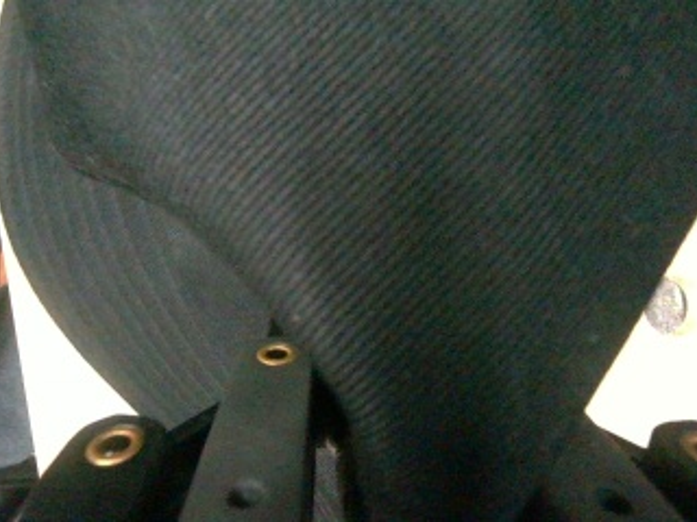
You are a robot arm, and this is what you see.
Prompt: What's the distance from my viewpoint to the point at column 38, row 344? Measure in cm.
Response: 35.1 centimetres

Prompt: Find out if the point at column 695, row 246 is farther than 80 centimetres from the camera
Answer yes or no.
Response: no

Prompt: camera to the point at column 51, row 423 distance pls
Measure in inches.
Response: 13.8 inches

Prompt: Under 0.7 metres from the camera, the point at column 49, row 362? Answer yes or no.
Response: yes

